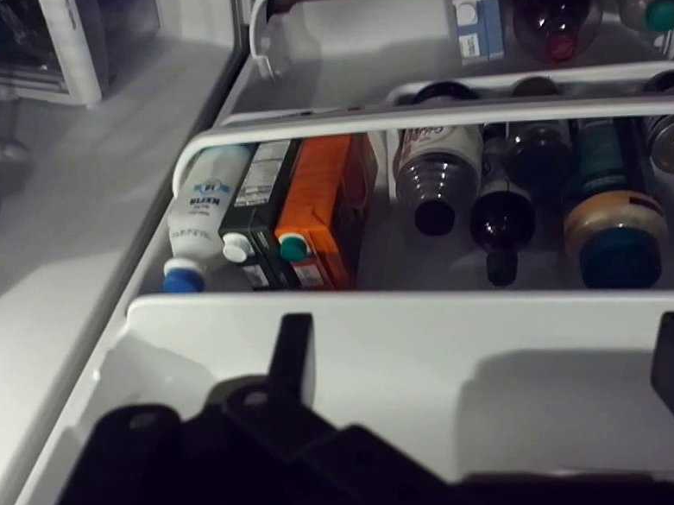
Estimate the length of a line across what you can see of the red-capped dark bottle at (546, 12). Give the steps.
Physical size ~ 10.9 cm
Opposite edges: (514, 14), (601, 10)
Apparent size = sqrt((601 - 514)**2 + (14 - 10)**2) = 87 px
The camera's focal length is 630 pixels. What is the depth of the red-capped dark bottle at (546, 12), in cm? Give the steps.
Depth = focal length * physical size / apparent size = 630 * 10.9 / 87 = 78.9 cm
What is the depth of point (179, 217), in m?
0.667
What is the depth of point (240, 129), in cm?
72.8
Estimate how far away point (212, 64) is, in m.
1.100
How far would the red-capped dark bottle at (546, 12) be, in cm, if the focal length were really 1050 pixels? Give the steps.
Depth = focal length * physical size / apparent size = 1050 * 10.9 / 87 = 131.6 cm
